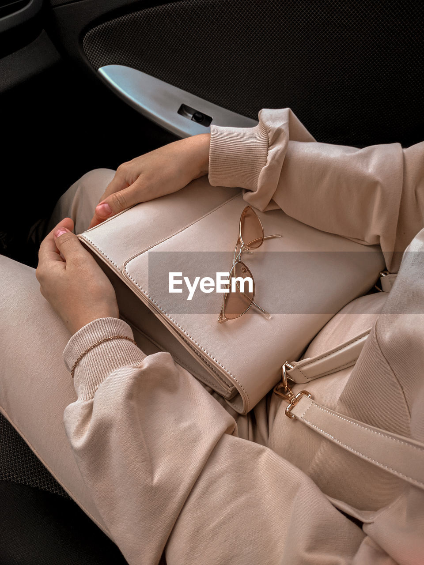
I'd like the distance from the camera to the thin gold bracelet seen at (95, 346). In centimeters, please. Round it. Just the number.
48
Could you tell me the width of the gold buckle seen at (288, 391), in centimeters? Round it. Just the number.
3
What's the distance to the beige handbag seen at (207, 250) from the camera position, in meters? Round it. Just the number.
0.54
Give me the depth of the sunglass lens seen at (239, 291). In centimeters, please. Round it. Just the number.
52
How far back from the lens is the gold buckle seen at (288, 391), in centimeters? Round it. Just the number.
49
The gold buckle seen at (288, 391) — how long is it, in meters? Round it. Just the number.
0.06
